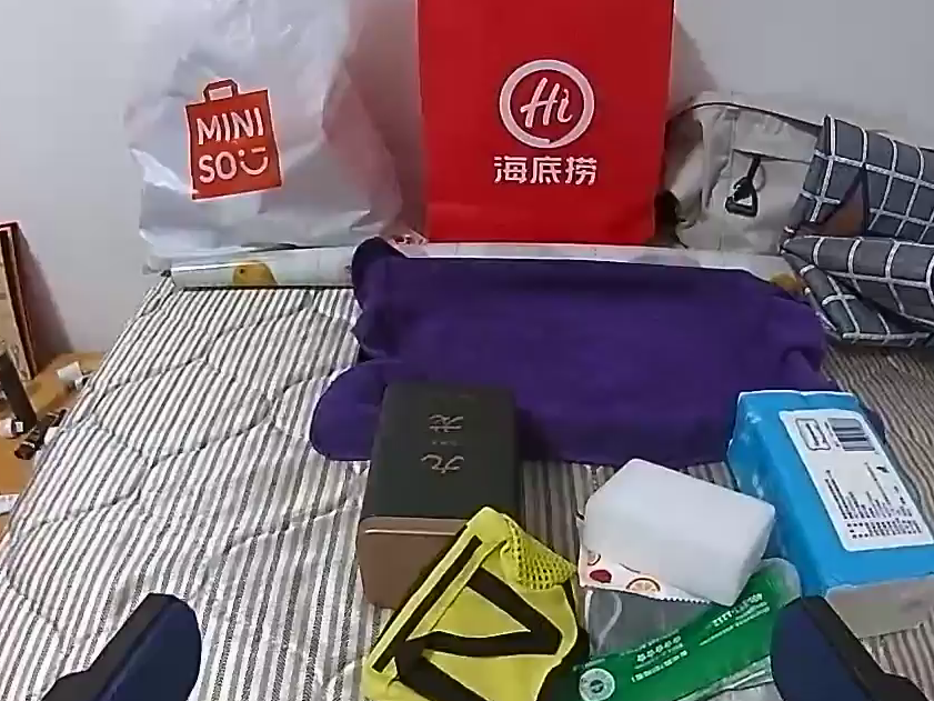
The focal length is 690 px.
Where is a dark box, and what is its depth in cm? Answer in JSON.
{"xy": [444, 479], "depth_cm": 34.3}
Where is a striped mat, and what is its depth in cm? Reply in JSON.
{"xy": [233, 501], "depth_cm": 41.3}
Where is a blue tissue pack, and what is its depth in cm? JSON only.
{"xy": [839, 501], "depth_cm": 33.6}
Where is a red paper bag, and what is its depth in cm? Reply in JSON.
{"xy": [544, 112], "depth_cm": 57.8}
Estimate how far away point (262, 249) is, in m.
0.597
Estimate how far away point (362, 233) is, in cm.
62.0
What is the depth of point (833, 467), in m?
0.358
